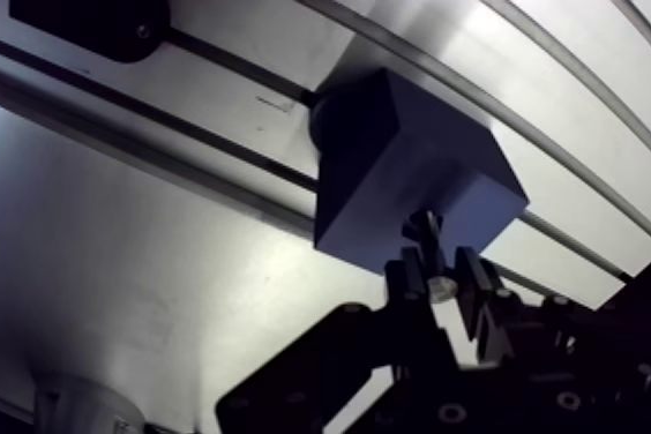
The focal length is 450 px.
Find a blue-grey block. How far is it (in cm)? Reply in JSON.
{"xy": [413, 158], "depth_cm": 17.8}
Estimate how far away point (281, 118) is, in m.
0.24
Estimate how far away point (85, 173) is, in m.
0.24
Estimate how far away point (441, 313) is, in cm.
34.3
